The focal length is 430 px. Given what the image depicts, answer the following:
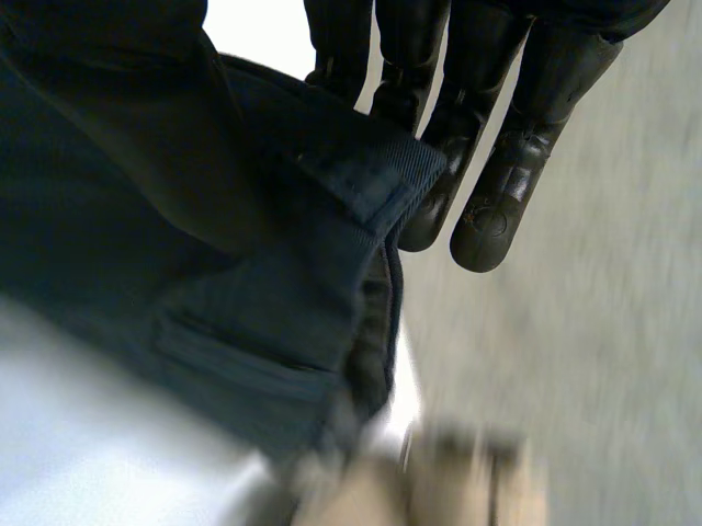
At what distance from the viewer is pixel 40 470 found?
0.181 m

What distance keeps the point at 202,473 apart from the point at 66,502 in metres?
0.079

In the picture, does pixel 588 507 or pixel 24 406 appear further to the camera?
pixel 588 507

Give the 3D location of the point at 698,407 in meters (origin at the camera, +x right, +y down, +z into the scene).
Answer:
(0.415, 0.175, 0.506)

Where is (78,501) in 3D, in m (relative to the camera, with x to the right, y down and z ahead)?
(-0.120, 0.108, 0.191)

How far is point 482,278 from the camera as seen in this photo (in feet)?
1.980

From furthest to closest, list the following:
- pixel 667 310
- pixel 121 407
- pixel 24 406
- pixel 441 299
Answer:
pixel 441 299 → pixel 667 310 → pixel 121 407 → pixel 24 406

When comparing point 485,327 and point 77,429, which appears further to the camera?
point 485,327

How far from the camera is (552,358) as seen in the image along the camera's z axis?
57.0cm

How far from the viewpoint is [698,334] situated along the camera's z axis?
0.503m

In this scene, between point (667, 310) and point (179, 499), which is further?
point (667, 310)

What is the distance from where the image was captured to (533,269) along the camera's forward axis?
0.574 metres

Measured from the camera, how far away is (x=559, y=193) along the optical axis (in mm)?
557

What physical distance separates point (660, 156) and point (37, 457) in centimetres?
63.7

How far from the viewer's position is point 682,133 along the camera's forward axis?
500 mm

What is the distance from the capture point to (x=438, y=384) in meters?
0.636

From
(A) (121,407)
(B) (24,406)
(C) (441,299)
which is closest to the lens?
(B) (24,406)

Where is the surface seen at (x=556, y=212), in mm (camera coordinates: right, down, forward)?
(272, -62, 560)

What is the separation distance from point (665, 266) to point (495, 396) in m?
0.268

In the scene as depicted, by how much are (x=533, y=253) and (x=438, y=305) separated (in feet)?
0.488

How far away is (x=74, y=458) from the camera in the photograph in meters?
0.194

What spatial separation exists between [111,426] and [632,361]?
571mm

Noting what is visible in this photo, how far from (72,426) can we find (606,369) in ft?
1.889
